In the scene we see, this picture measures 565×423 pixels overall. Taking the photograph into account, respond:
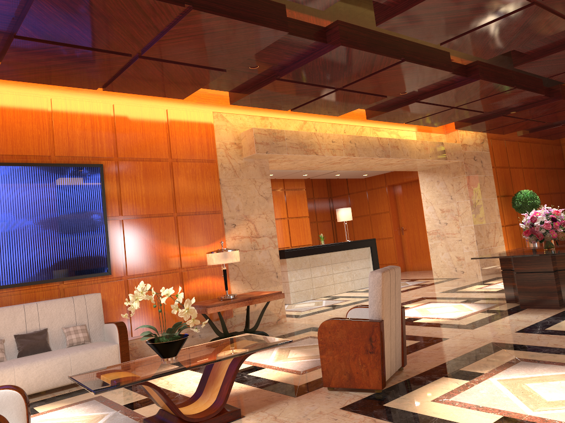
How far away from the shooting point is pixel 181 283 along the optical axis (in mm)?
6959

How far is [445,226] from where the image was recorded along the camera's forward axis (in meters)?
12.1

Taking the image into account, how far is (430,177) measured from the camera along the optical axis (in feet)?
40.6

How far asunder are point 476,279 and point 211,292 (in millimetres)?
6469

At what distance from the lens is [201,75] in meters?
5.59

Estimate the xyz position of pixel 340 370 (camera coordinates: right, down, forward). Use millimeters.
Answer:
(475, 1477, 4028)

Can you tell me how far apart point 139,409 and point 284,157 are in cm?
505

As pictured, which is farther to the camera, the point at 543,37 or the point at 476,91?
the point at 476,91

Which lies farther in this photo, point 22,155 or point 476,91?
point 476,91

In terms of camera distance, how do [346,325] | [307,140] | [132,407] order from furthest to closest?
[307,140], [132,407], [346,325]

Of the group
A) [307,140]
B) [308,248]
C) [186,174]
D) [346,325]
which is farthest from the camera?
[308,248]

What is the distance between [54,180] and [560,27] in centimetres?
615

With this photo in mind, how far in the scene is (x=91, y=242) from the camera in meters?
6.19

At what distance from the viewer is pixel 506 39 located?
5577mm

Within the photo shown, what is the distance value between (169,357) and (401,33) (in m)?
3.82

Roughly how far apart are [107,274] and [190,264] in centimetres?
123

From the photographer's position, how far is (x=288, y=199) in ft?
44.5

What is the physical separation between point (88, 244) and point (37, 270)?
0.64 metres

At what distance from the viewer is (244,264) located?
772 cm

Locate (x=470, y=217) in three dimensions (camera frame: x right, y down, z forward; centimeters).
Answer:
(445, 60, 1155)

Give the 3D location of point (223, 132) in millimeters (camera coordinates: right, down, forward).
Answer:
(-952, -957, 7850)

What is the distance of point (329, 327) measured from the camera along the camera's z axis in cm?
409

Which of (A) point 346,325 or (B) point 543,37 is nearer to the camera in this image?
(A) point 346,325
